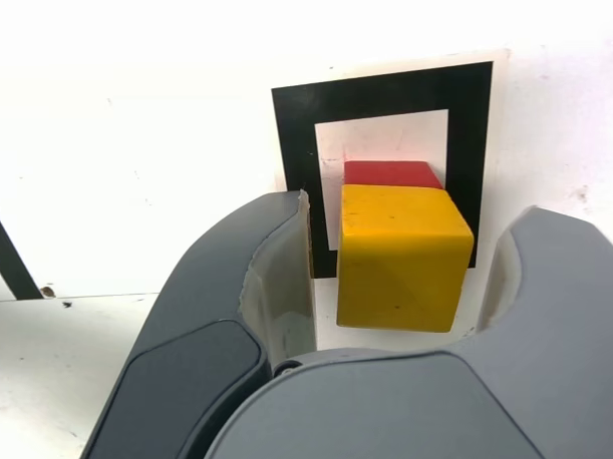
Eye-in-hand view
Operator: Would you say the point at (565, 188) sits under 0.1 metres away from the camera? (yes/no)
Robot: No.
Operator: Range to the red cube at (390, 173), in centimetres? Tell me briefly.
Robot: The z-distance from the camera to the red cube at (390, 173) is 17.4 centimetres.
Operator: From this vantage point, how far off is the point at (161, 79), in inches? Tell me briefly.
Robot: Relative to the camera, the point at (161, 79) sits at a depth of 7.1 inches.
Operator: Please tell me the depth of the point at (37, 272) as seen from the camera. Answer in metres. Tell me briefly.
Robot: The z-distance from the camera to the point at (37, 272) is 0.240 metres.
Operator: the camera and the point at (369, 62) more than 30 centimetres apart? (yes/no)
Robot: No.
